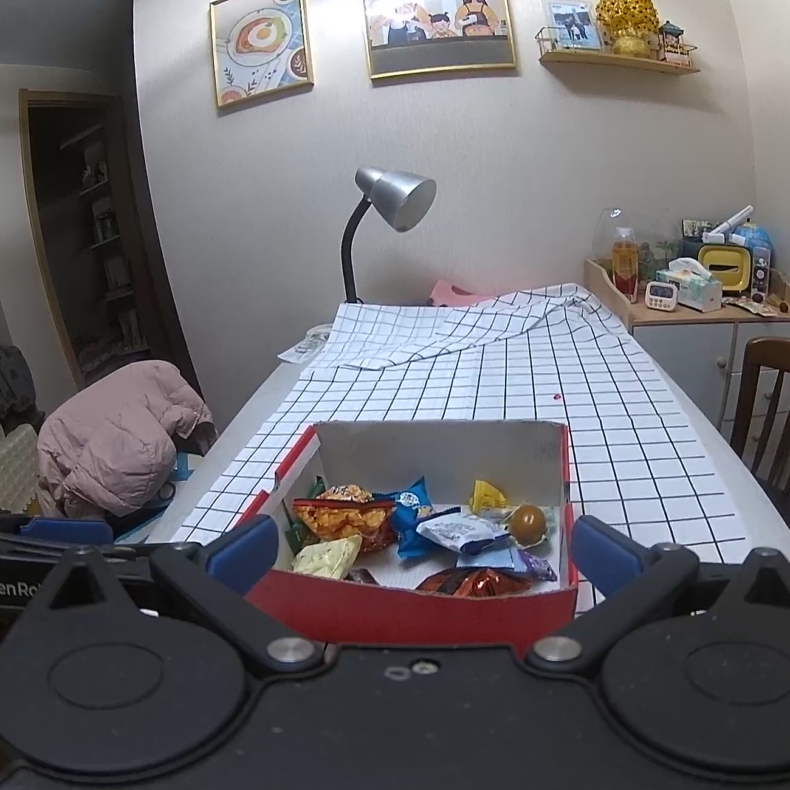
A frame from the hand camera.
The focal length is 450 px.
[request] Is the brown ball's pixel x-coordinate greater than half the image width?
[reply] yes
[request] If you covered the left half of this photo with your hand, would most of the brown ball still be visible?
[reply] yes
